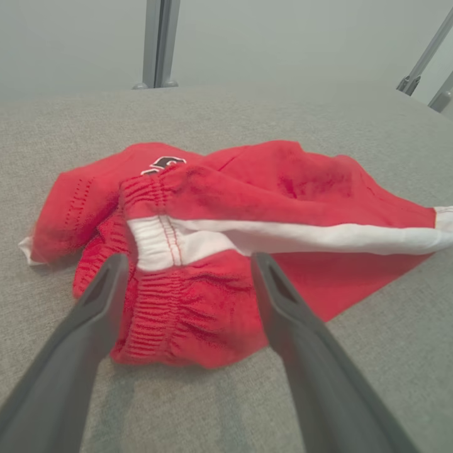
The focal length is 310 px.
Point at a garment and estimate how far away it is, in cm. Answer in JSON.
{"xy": [166, 205], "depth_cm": 12.7}
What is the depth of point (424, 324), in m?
0.211
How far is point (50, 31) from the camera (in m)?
0.503
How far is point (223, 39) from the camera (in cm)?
67.4
